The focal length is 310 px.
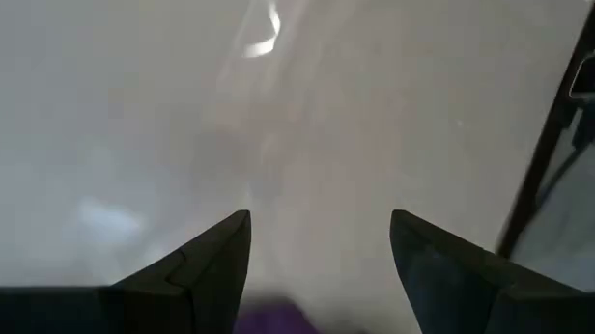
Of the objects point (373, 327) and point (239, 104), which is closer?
point (239, 104)

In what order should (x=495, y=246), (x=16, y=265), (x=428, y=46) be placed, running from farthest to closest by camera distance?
1. (x=495, y=246)
2. (x=428, y=46)
3. (x=16, y=265)

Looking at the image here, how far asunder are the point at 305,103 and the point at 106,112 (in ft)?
0.446

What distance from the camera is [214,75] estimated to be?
0.720 ft

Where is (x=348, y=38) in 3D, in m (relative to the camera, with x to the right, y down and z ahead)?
(0.039, -0.100, 0.243)

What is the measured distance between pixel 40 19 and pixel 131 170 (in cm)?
10.6

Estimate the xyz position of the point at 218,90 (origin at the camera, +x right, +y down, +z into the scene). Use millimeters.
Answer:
(-55, -54, 221)

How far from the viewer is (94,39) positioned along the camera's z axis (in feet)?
0.653

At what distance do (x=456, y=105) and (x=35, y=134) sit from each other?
0.314 meters

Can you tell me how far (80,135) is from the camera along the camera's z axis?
200 mm

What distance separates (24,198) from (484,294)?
0.811 feet

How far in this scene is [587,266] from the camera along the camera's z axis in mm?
322

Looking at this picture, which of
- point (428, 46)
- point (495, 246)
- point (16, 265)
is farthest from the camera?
point (495, 246)

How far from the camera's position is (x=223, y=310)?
0.076 m

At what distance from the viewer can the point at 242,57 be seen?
224mm

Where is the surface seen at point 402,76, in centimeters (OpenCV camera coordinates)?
(8.6, -7.4, 25.7)

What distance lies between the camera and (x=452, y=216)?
27.7 centimetres

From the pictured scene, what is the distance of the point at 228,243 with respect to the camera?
78 mm

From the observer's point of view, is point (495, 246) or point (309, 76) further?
point (495, 246)

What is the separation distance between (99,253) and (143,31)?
151 mm

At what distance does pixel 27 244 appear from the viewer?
195mm

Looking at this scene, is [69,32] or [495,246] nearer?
[69,32]

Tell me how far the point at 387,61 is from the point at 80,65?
219mm
